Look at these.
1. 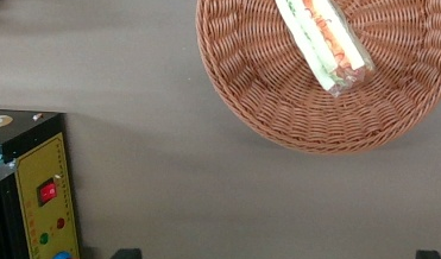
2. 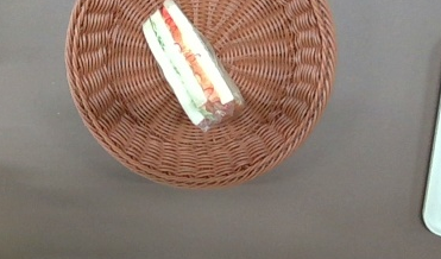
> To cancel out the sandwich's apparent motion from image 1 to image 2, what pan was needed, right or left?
left
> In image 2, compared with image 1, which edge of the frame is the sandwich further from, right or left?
right
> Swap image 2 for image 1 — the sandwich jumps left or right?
right
